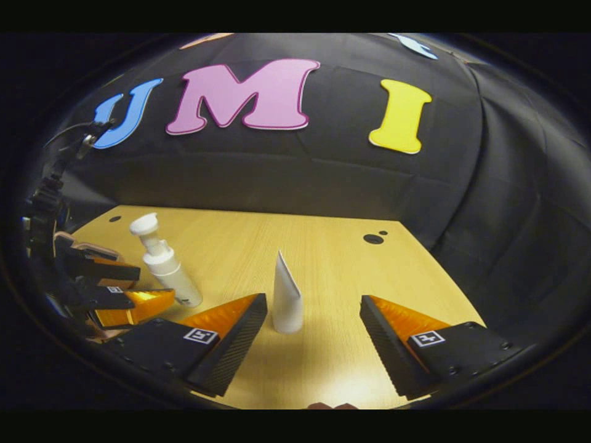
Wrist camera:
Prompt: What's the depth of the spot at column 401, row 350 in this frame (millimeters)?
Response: ~63 mm

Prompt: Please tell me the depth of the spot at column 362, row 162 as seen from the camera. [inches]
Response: ~20.6 in

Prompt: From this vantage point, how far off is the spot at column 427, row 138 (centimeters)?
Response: ~46.7 cm

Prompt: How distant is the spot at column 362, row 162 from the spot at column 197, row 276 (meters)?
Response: ~0.530 m

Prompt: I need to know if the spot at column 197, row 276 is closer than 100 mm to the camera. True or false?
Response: false

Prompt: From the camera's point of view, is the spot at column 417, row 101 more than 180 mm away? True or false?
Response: true

